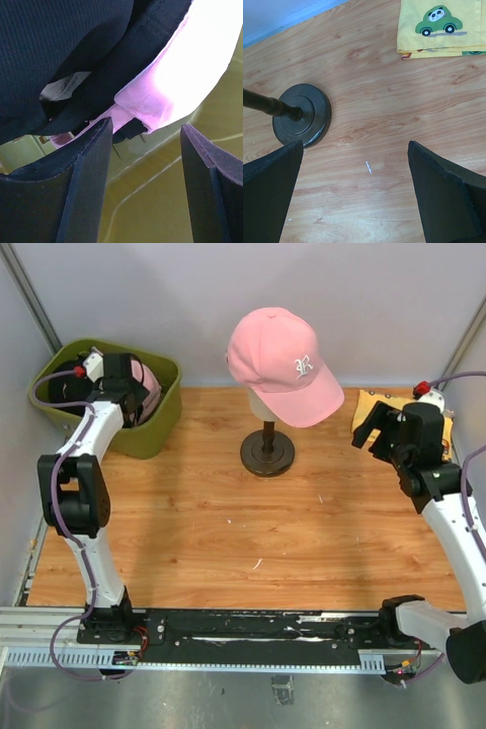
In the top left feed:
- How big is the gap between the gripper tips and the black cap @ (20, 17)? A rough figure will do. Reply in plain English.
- The gap from the gripper tips to the black cap @ (20, 17) is around 10 centimeters.
